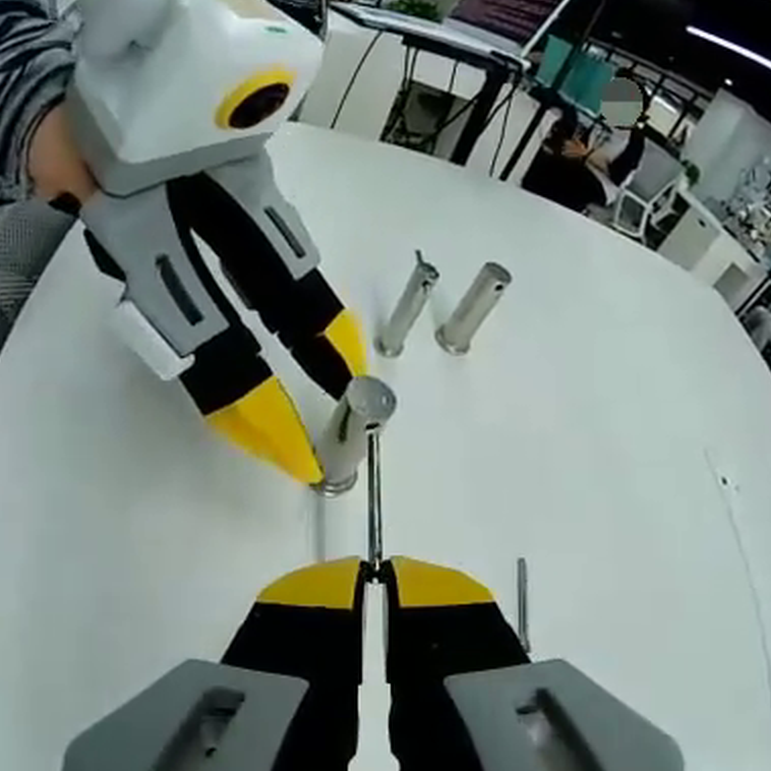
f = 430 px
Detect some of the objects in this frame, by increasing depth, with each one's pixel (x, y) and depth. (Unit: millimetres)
silver metal cylinder: [365, 405], 152 mm
silver metal cylinder: [424, 277], 218 mm
silver metal cylinder: [493, 279], 239 mm
white office chair: [633, 212], 1964 mm

